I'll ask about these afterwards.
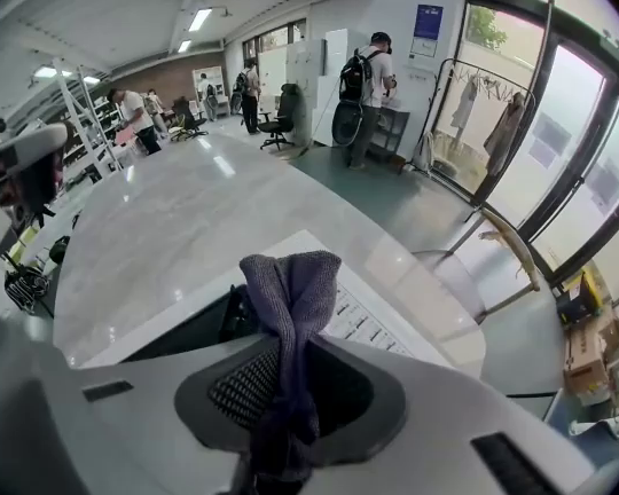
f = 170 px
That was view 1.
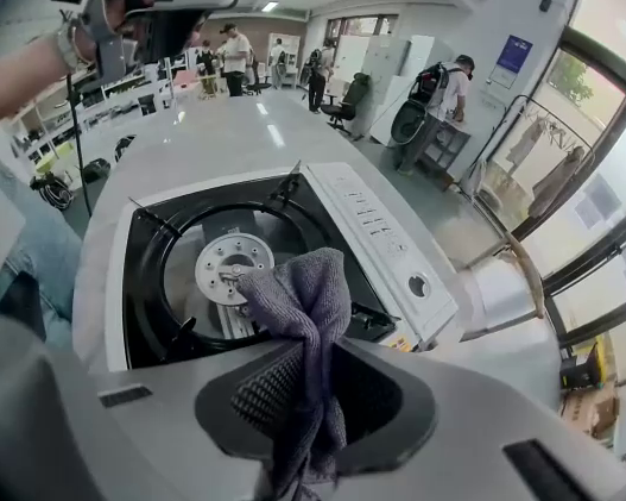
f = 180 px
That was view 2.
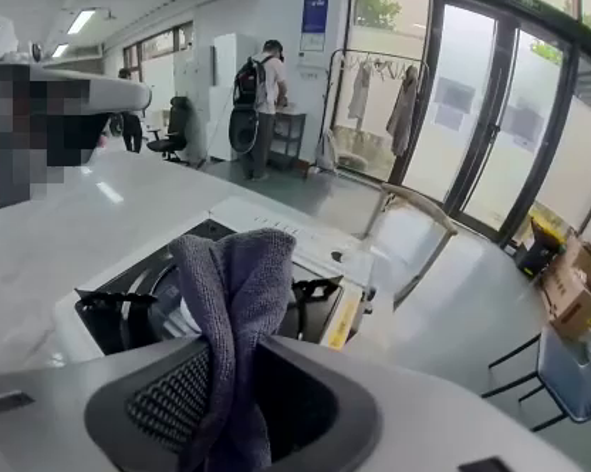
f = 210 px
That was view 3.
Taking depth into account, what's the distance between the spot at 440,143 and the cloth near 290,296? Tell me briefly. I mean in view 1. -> Straight line: 2821 mm.
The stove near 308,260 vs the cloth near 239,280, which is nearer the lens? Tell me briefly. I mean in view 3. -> the cloth
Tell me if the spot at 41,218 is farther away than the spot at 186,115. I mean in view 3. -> No.
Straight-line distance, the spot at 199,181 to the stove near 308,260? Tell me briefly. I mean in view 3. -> Roughly 469 mm in a straight line.
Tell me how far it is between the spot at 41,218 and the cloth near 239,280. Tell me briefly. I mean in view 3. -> roughly 635 mm
